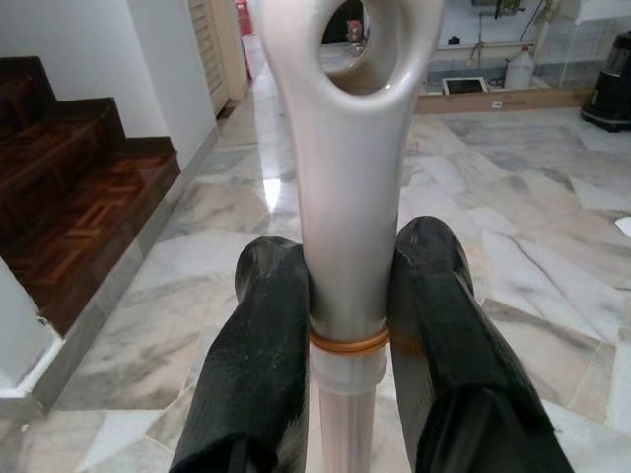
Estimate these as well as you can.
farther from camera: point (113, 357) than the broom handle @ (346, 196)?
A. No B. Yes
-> B. Yes
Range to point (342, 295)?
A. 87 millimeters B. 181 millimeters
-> A. 87 millimeters
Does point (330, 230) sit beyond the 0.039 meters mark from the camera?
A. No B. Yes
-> B. Yes
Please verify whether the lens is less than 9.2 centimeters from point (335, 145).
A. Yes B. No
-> A. Yes
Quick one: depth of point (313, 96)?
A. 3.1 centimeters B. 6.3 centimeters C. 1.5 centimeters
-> B. 6.3 centimeters
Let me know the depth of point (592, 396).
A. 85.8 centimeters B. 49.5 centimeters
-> A. 85.8 centimeters
